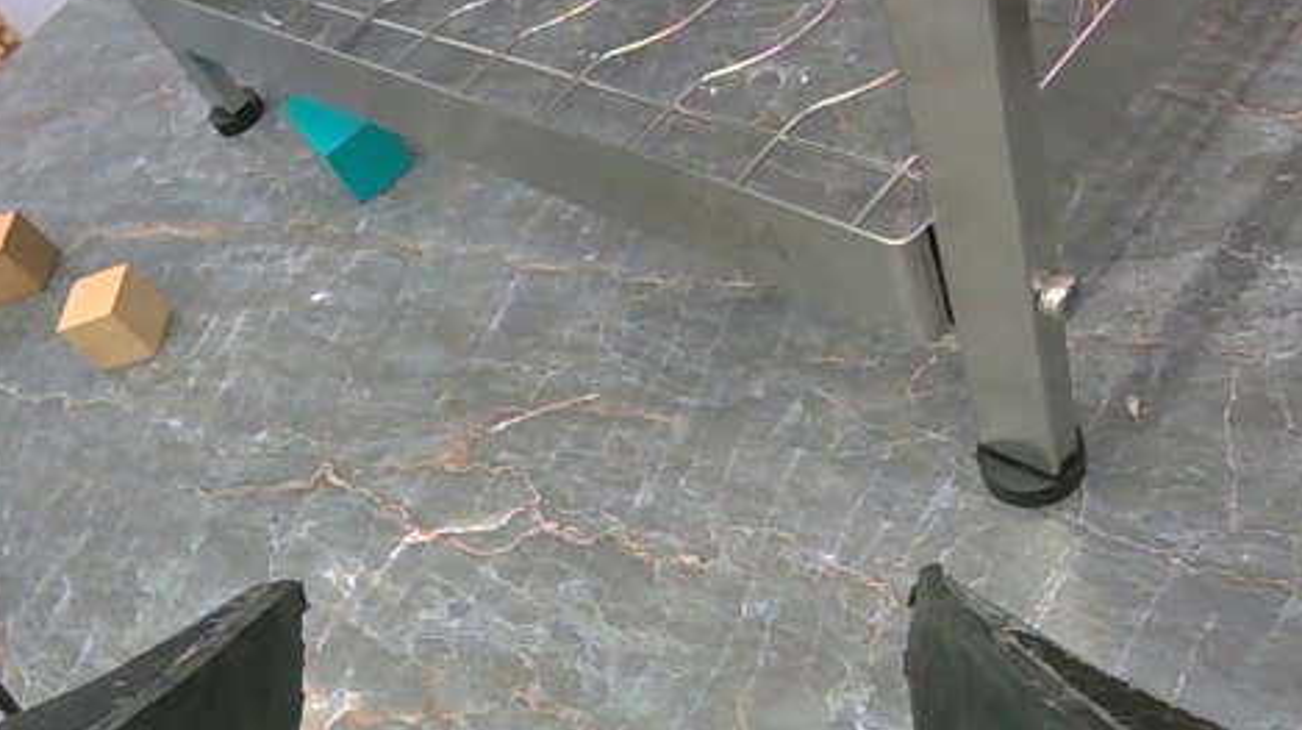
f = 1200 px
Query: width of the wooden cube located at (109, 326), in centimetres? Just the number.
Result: 3.6
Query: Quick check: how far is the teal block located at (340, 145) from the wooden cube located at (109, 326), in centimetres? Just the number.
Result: 10.3
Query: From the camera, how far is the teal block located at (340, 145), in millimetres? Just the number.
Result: 420
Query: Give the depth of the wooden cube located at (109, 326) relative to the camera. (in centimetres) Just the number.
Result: 42.3
